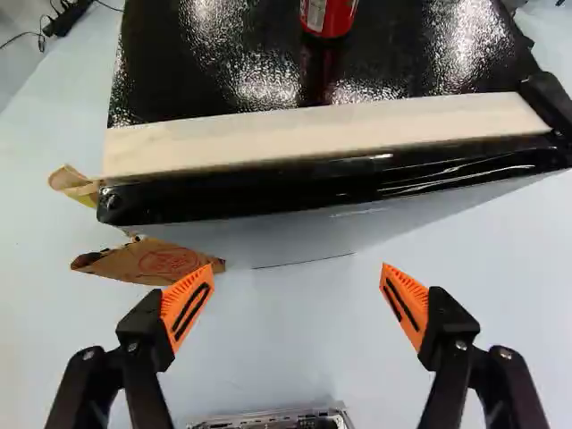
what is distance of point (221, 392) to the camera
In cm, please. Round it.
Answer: Approximately 80 cm
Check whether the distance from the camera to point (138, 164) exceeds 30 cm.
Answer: No
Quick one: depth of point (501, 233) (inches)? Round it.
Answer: Approximately 41 in
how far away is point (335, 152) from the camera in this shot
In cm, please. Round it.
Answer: Approximately 19 cm
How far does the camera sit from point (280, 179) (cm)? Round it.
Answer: Approximately 18 cm
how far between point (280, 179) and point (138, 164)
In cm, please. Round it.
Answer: Approximately 12 cm
